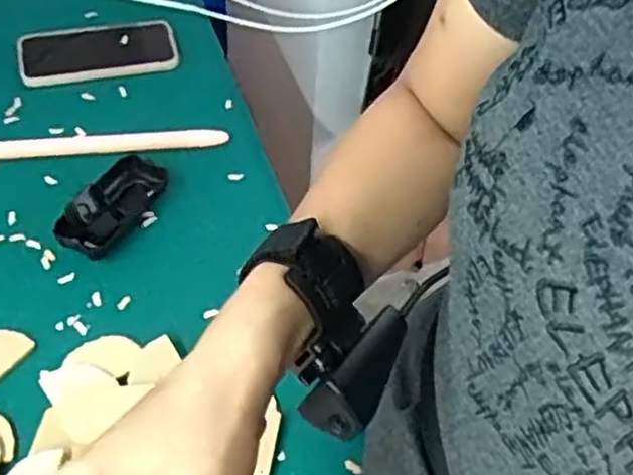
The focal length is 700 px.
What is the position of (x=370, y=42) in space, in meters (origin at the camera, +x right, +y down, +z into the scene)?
(0.077, -0.275, 0.991)

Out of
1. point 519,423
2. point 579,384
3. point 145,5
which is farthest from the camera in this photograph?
point 145,5

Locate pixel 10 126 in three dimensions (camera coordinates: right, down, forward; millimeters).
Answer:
(-299, -109, 696)

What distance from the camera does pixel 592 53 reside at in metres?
0.198

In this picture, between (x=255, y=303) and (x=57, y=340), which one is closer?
(x=255, y=303)

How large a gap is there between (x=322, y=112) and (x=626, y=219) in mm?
923

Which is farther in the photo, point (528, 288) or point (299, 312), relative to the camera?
point (299, 312)

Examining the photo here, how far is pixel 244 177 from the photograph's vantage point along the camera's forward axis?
2.196ft

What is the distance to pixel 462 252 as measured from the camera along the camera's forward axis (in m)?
0.247

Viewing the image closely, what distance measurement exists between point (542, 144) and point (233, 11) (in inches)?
27.38

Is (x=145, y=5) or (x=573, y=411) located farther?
(x=145, y=5)

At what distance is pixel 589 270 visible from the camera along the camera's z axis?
0.669 feet

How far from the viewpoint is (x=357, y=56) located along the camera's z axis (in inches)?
40.93

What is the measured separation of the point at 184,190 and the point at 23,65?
0.870ft

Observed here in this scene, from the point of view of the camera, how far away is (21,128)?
70.6 cm

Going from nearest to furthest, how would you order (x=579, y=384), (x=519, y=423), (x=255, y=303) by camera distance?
(x=579, y=384)
(x=519, y=423)
(x=255, y=303)

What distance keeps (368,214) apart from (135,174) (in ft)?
1.154

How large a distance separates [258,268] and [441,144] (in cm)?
12.2

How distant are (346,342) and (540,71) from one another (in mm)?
172

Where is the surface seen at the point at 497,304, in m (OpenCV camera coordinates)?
(0.061, 0.023, 0.236)

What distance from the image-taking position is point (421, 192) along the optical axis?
1.194ft

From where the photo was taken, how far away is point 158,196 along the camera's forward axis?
63.7 cm

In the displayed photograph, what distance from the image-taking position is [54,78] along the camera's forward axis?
72.6 cm
